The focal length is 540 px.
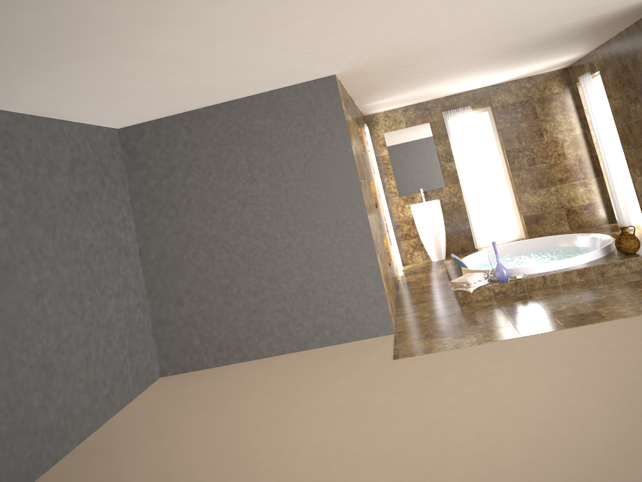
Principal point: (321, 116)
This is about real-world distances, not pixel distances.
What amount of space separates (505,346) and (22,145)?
3.95m

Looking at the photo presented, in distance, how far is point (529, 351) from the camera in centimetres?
384

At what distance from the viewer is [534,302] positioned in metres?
4.98

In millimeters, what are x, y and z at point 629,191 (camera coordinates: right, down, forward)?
(4594, 1115, 8077)

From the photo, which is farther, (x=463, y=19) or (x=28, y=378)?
(x=463, y=19)

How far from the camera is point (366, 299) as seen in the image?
506 cm

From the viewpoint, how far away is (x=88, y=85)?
386cm

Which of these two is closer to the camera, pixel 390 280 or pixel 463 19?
pixel 463 19

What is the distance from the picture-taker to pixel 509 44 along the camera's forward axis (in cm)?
577

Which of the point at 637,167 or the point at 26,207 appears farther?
the point at 637,167

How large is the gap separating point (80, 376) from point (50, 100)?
212 centimetres

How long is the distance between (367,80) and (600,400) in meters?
3.80

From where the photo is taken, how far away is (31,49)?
297 centimetres

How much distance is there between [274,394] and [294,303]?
3.62 feet

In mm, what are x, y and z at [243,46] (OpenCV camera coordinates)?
(-538, -487, 3765)

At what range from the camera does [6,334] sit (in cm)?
355

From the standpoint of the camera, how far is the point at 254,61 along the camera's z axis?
13.9 feet

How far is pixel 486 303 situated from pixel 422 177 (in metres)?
3.60

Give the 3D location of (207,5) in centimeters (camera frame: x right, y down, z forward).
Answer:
(-61, -59, 291)

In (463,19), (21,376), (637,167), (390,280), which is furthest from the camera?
(637,167)

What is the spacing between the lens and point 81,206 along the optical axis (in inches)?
185

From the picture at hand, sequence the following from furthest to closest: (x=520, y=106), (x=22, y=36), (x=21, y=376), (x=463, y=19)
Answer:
(x=520, y=106), (x=463, y=19), (x=21, y=376), (x=22, y=36)

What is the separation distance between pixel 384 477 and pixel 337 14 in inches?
102
